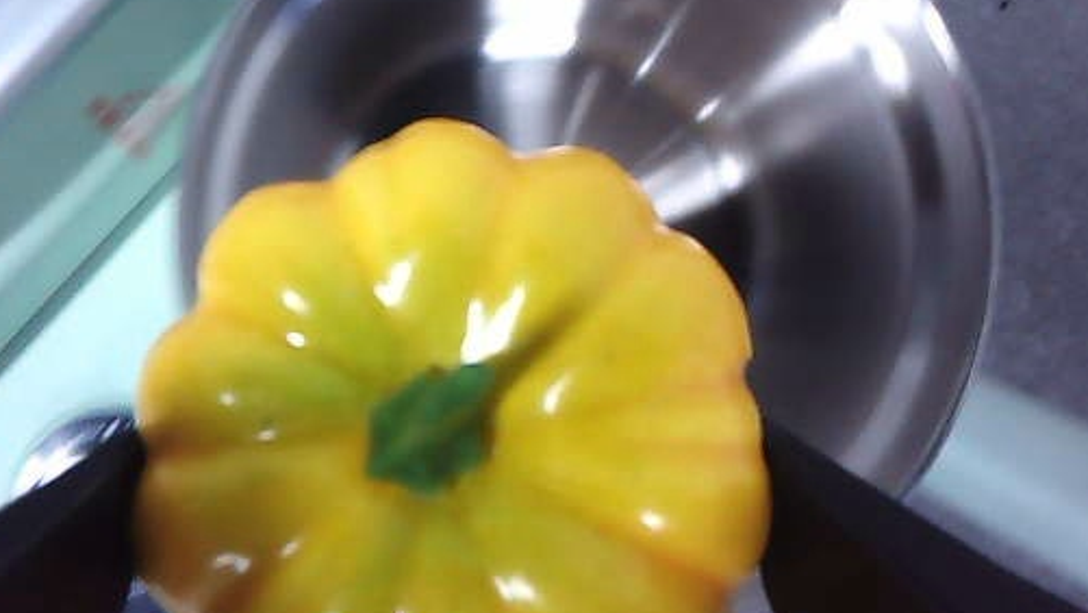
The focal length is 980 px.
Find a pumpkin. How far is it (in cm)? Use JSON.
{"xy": [461, 457], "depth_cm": 10.8}
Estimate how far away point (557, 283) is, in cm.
11.3
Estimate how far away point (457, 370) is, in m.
0.11
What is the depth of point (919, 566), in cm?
8.6
